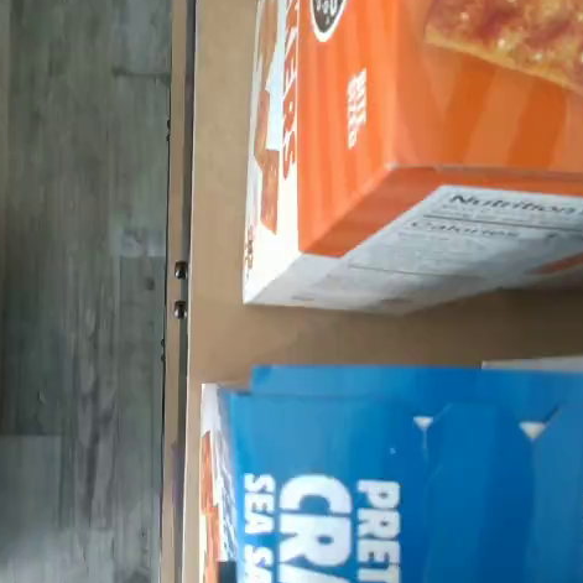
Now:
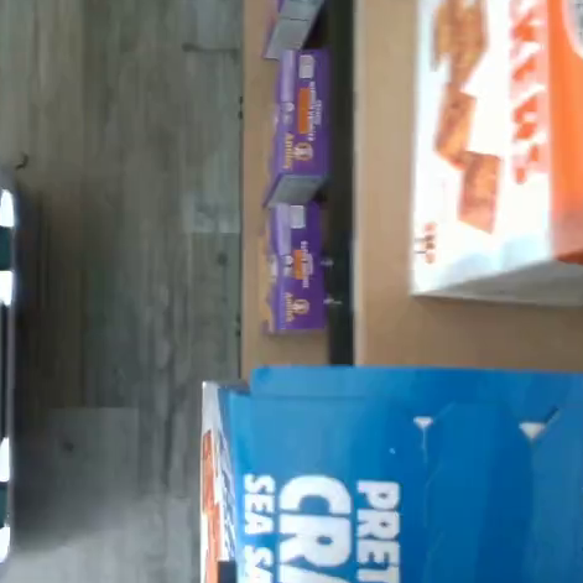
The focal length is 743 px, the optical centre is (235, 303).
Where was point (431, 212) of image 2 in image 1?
[251, 216]
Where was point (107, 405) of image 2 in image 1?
[27, 433]
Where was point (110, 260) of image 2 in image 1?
[34, 284]
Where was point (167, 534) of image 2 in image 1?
[88, 568]
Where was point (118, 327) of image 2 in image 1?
[41, 353]
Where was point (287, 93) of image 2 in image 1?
hidden
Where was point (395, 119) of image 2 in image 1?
[230, 124]
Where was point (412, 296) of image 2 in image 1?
[245, 305]
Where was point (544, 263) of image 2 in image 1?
[297, 258]
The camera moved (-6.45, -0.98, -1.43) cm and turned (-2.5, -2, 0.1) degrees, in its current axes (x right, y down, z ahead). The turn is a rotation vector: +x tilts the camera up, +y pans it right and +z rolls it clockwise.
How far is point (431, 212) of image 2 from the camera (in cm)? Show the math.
In image 1: (251, 216)
Lens distortion: small
Without the rotation = (251, 216) rotated by (2.5, 2, -0.1) degrees = (277, 183)
Parallax in x = 277 − 431 = -154 px
Pixels from centre = 277 − 235 = 42 px
Depth = (focal length × move right − pixels from centre × move ahead) / parallax = (743 × (-6.45) − 42 × (-1.43)) / (-154) = (-4792.35 − (-60.06)) / (-154) = -4732.29 / (-154) = 30.7 cm
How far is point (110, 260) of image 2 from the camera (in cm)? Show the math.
In image 1: (34, 284)
Lens distortion: small
Without the rotation = (34, 284) rotated by (2.5, 2, -0.1) degrees = (61, 252)
Parallax in x = 61 − 110 = -49 px
Pixels from centre = 61 − 235 = -174 px
Depth = (focal length × move right − pixels from centre × move ahead) / parallax = (743 × (-6.45) − (-174) × (-1.43)) / (-49) = (-4792.35 − 248.82) / (-49) = -5041.17 / (-49) = 102.9 cm
